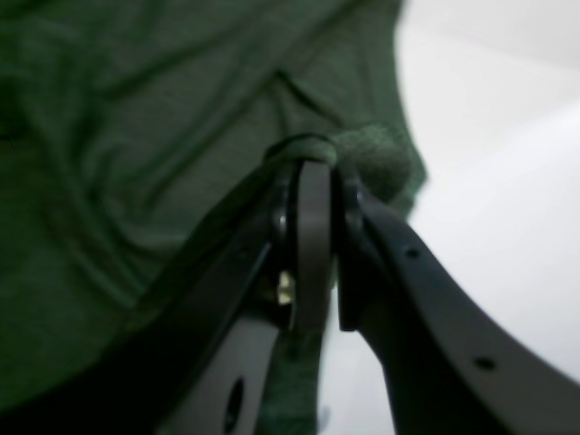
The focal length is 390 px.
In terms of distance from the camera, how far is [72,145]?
239mm

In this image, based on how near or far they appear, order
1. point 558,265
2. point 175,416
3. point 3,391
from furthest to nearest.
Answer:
point 558,265 > point 3,391 > point 175,416

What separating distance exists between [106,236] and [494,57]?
33.2 centimetres

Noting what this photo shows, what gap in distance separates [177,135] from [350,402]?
0.221m

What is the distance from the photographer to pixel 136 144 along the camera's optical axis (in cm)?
24.8

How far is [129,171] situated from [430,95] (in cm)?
22.8

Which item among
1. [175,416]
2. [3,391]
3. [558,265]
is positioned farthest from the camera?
[558,265]

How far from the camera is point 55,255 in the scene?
9.20 inches

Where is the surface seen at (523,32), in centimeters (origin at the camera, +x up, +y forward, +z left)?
(16.6, 32.9, -20.9)

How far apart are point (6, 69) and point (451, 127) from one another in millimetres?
300

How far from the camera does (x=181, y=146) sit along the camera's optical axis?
0.254m

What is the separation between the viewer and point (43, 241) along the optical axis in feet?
0.765

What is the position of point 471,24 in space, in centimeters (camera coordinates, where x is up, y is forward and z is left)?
(16.3, 31.4, -15.3)

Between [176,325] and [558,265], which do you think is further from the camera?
[558,265]

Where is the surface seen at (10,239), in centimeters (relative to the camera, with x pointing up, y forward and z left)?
(-1.3, 22.9, 15.5)

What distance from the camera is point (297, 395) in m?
0.260

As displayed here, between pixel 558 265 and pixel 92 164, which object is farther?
pixel 558 265

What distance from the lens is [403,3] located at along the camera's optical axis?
0.298 m

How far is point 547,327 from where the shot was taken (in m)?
0.325

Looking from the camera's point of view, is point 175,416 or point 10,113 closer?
point 175,416

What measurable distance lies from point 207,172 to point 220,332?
20.5cm

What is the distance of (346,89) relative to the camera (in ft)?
0.929

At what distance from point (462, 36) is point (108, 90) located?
0.894 ft
